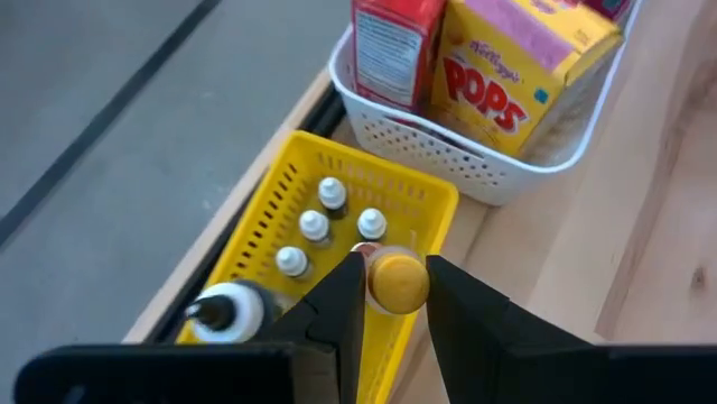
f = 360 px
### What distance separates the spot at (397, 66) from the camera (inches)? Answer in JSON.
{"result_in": 7.6}

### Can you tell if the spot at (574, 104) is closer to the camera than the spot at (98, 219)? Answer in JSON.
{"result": true}

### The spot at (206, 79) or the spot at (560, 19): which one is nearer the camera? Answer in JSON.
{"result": "spot at (560, 19)"}

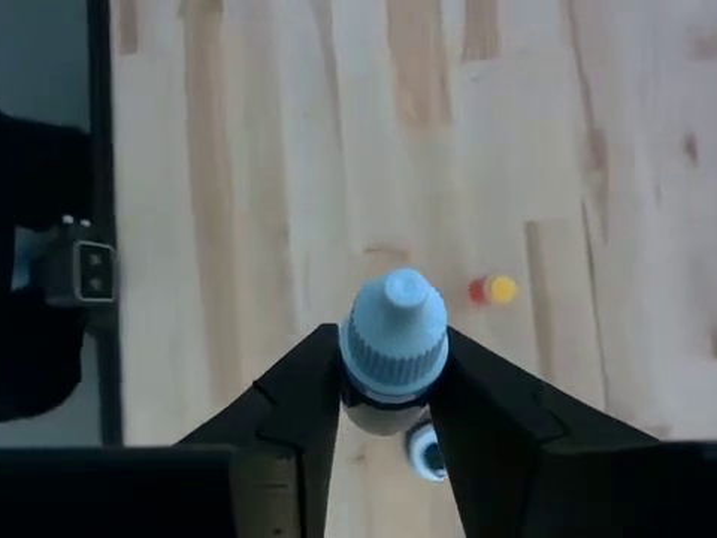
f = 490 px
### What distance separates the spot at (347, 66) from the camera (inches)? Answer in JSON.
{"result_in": 15.1}

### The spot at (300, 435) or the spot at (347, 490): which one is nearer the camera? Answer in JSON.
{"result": "spot at (300, 435)"}

